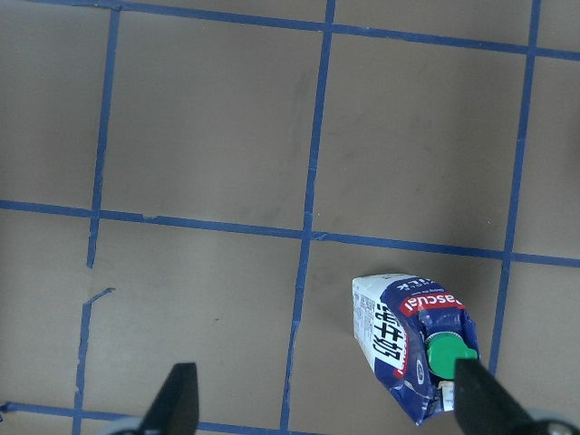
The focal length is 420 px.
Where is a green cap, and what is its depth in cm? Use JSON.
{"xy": [446, 346], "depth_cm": 30.9}
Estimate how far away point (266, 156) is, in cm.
49.1
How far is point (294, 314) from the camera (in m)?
0.499
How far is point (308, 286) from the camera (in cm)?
49.8
